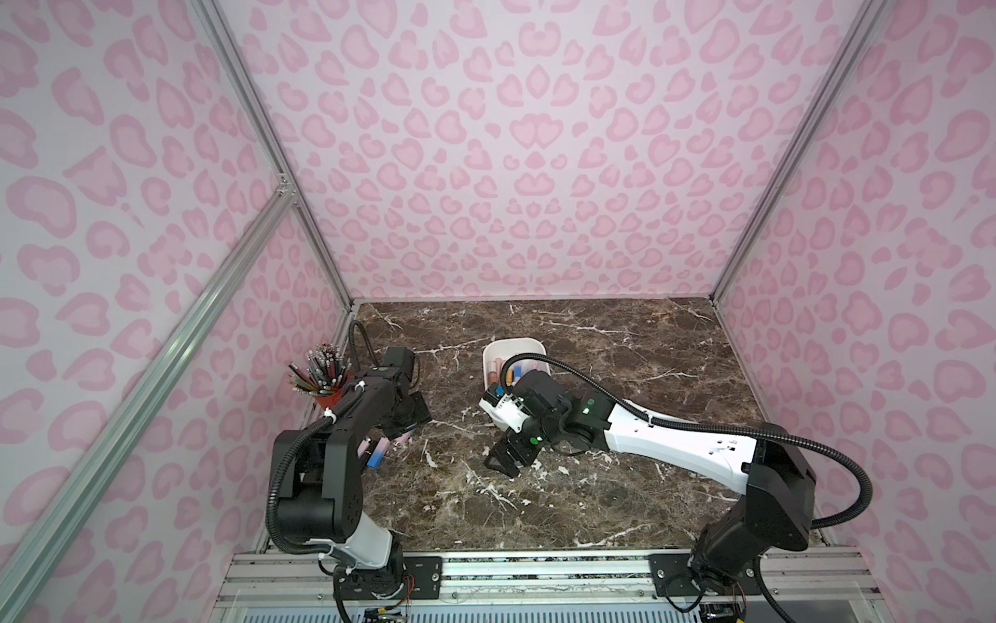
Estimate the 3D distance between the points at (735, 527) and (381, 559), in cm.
53.9
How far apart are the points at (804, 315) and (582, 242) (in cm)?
57.6
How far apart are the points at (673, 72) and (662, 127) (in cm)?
10.9
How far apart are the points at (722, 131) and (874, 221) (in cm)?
35.8
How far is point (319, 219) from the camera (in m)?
1.05
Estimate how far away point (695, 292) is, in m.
1.27
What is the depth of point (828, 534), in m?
0.84
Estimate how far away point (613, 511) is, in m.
0.83
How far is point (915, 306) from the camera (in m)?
0.67
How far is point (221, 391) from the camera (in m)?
0.76
